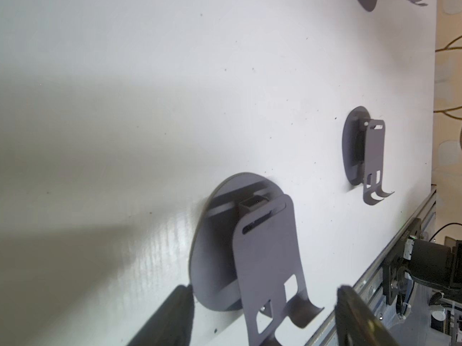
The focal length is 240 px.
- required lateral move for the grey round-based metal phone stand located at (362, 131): right
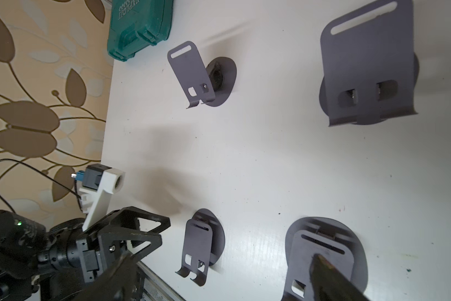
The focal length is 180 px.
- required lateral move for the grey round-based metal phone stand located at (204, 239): left
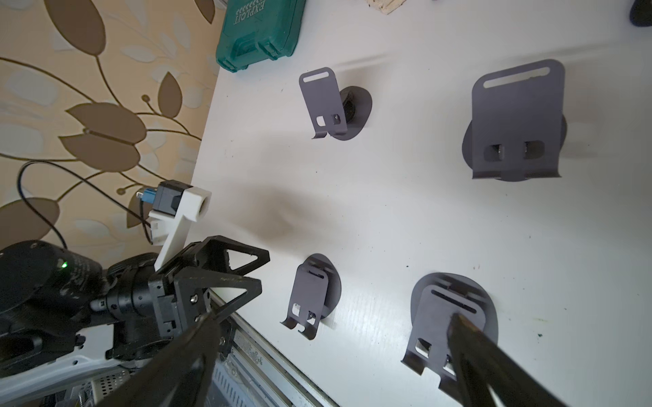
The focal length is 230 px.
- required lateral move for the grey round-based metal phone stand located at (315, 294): left
